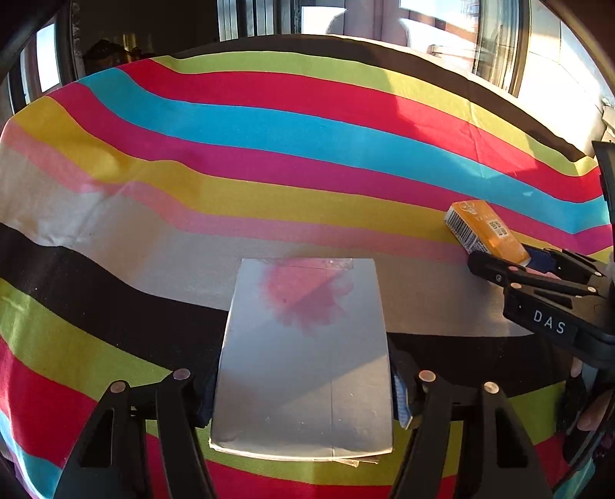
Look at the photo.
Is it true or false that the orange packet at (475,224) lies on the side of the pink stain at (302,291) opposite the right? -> false
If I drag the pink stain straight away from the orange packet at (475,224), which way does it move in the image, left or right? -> left
